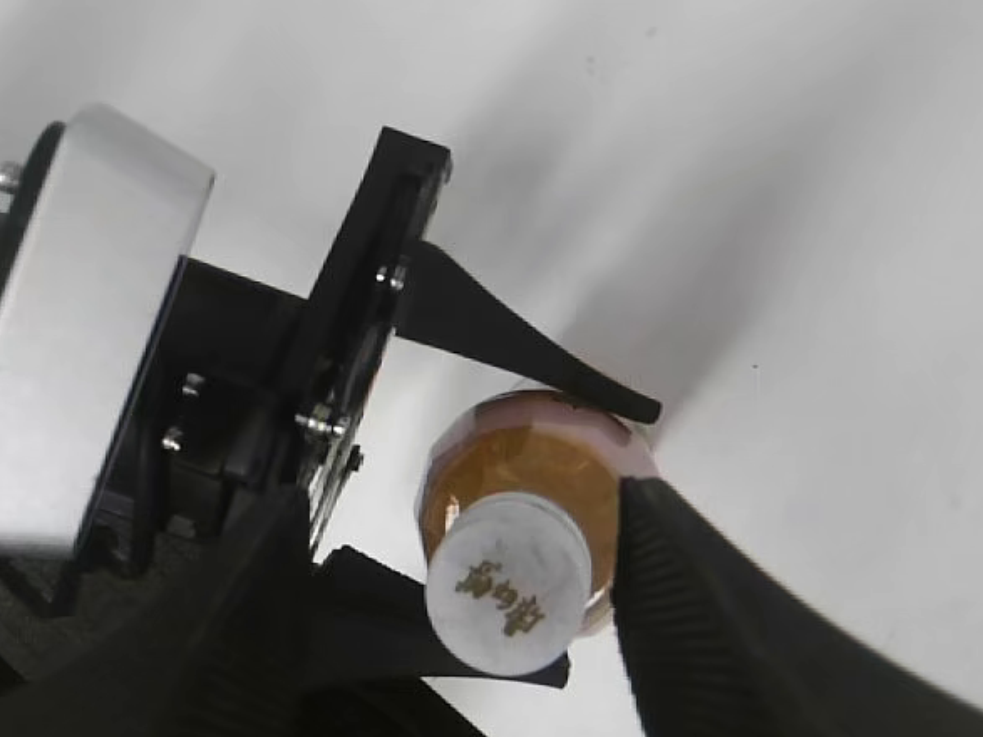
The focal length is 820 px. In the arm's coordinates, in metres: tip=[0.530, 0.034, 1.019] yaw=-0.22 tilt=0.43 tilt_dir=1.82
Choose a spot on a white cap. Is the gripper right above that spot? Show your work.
White cap: pixel (508, 590)
Where the gripper would land: (497, 499)
Error right in the picture ≈ 0.002 m
Error up in the picture ≈ -0.015 m
Picture right, in the arm's axes = (cos(yaw), sin(yaw)) = (cos(-0.22), sin(-0.22)) = (0.976, -0.218)
Picture up, in the arm's axes = (-sin(yaw), cos(yaw)) = (0.218, 0.976)
Move = error right · picture right + error up · picture up = 0.002 · (0.976, -0.218) + (-0.015) · (0.218, 0.976) = (-0.001, -0.015) m
Target = tip + move = (0.530, 0.034) + (-0.001, -0.015) = (0.529, 0.019) m
Distance to move = √((-0.001)² + (-0.015)²) = 0.015 m
Lined up (within 0.02 m)? 0.015 < 0.02, so yes
